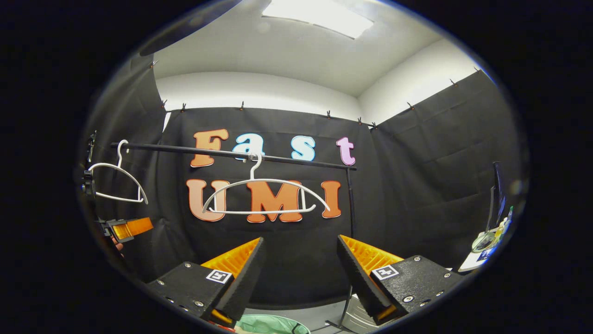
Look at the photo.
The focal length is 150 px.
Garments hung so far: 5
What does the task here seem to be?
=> Probably hanging clothes on a rack.
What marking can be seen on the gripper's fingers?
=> Each finger has a small black-and-white square marker on it.
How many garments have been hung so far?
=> 5 garments
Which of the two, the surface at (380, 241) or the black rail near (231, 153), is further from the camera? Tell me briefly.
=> Looks like the surface at (380, 241).
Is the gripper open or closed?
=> It's open.
